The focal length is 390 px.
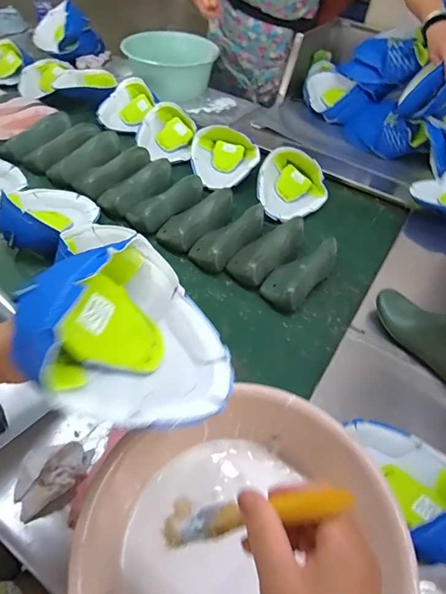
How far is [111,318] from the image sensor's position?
0.35 m

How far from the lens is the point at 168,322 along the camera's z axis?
1.348ft

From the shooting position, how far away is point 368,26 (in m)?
1.45

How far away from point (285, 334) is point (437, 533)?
1.205 ft

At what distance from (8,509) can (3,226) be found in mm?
534

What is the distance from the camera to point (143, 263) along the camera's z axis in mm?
390

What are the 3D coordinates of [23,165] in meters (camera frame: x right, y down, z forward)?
(-0.516, -0.340, 1.001)

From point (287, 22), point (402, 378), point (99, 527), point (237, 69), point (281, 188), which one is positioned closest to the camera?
point (99, 527)

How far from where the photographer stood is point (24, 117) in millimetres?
1077

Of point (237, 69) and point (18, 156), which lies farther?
point (237, 69)

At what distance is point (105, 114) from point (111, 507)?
1.16 m

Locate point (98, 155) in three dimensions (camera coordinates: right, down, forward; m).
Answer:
(-0.317, -0.359, 0.983)

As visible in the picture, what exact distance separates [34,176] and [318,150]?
0.85 metres

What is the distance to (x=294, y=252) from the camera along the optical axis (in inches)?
33.52

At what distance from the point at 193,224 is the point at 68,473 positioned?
0.54 meters

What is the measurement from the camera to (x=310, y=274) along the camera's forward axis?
0.75 metres

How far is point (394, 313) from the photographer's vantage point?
69.6 centimetres

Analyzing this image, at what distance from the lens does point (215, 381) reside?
39.6 cm

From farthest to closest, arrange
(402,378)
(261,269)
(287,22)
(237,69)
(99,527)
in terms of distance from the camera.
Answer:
(237,69) > (287,22) > (261,269) > (402,378) > (99,527)

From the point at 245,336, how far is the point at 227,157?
58.5 centimetres

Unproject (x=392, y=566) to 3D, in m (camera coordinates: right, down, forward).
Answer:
(0.157, 0.250, 0.358)

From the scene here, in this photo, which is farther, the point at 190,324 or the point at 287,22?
the point at 287,22

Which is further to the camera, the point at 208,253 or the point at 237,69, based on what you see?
the point at 237,69
